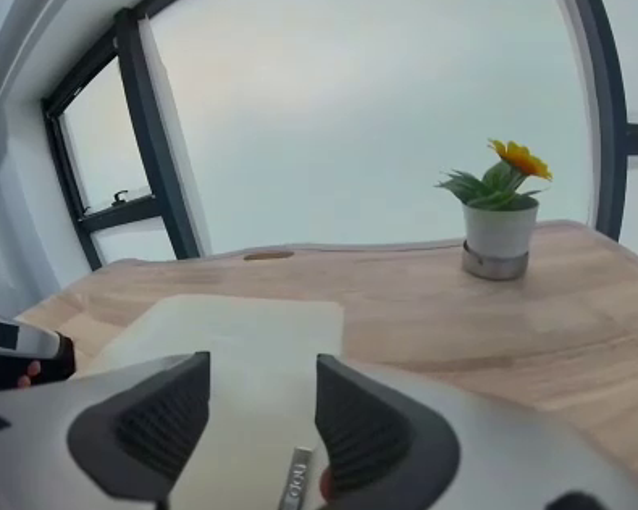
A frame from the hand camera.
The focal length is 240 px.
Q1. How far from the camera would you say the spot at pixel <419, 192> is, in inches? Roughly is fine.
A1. 31

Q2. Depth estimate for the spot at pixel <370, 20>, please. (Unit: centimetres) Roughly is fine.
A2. 58

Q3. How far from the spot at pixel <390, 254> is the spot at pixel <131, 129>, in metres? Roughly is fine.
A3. 1.19

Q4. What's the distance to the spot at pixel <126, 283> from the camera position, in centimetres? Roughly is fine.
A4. 51

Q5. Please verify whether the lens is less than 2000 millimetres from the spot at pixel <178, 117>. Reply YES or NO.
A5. YES

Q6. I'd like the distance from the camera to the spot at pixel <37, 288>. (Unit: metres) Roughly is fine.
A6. 1.13

